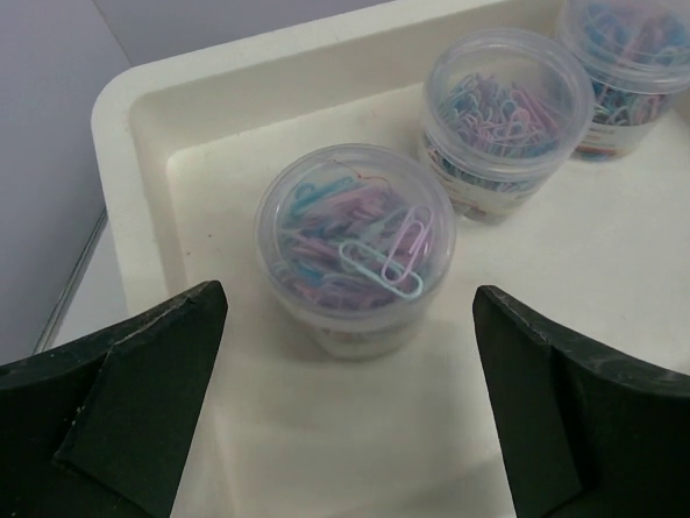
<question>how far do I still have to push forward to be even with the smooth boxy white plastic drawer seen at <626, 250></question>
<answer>About 36 mm</answer>
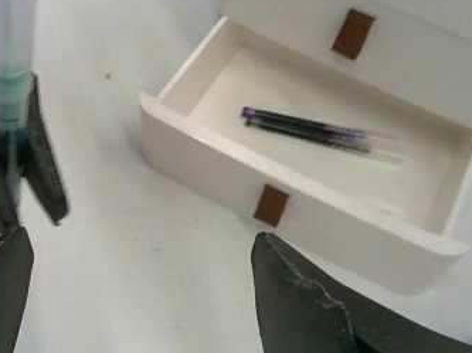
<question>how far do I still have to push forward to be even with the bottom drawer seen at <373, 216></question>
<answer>About 147 mm</answer>
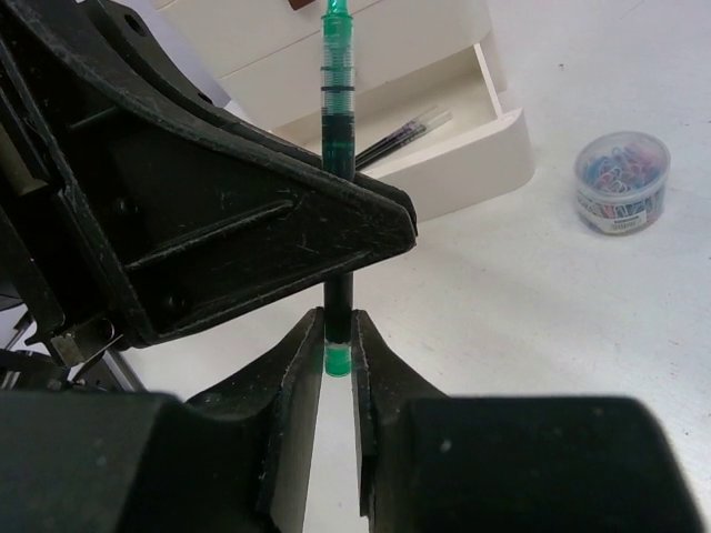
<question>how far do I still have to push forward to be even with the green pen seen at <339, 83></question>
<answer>About 36 mm</answer>
